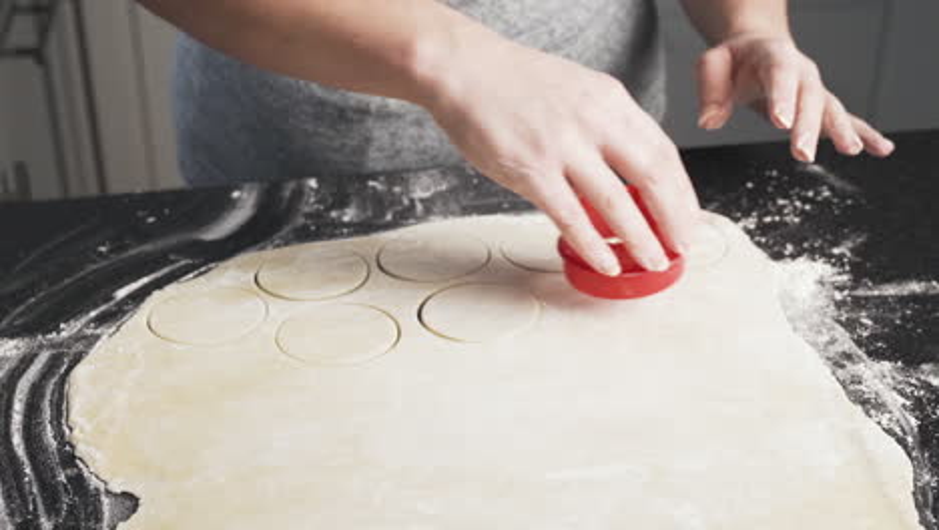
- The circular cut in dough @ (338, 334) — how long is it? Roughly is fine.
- About 8 centimetres, I think.
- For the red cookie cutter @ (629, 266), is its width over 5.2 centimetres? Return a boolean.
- True
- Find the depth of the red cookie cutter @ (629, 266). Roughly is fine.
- About 108 centimetres from the camera.
